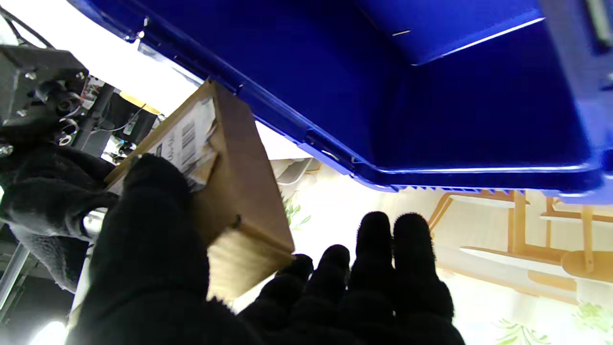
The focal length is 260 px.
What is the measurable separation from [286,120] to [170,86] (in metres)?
0.521

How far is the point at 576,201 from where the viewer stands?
16.1 centimetres

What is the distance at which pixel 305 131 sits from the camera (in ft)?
0.785

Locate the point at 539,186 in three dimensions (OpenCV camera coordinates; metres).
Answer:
(0.158, 0.002, 0.171)

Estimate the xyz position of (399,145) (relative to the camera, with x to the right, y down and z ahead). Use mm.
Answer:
(102, -39, 272)

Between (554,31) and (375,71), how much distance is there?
208mm

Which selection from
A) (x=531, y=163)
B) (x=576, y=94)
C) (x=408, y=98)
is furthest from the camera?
(x=408, y=98)

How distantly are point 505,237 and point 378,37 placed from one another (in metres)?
0.483

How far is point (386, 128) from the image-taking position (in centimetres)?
28.4

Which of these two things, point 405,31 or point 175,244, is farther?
point 405,31

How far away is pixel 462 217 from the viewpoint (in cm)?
58.4

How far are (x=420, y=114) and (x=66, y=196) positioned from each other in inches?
11.30

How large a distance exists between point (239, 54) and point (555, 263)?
1.958ft

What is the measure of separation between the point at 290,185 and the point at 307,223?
176mm

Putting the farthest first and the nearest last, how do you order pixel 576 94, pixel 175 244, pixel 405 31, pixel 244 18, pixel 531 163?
pixel 405 31 > pixel 244 18 > pixel 531 163 > pixel 576 94 > pixel 175 244

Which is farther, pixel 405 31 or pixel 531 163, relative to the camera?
pixel 405 31

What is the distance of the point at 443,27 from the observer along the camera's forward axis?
9.44 inches

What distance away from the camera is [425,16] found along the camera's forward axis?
0.778ft

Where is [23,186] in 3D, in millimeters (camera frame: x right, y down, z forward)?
(-151, 2, 140)

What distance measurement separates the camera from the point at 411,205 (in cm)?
66.5

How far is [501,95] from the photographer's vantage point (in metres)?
0.208

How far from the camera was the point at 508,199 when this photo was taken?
54.2cm
